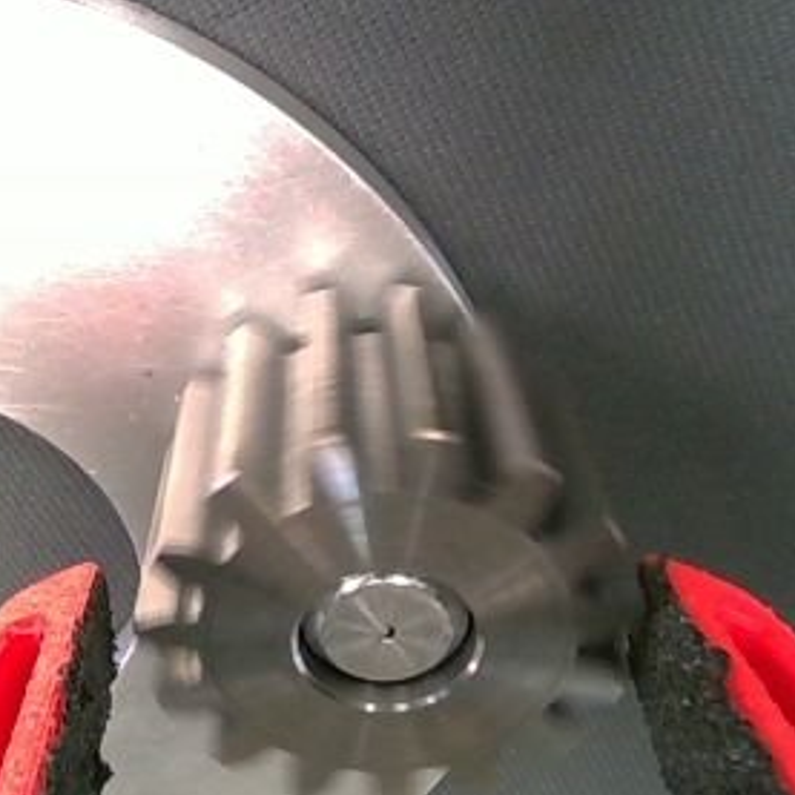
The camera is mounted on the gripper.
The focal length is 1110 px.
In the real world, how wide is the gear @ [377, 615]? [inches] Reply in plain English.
To fit around the gear @ [377, 615], the fingers should spread 1.4 inches.
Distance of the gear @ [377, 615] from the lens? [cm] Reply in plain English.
In camera coordinates, the gear @ [377, 615] has a depth of 8.8 centimetres.
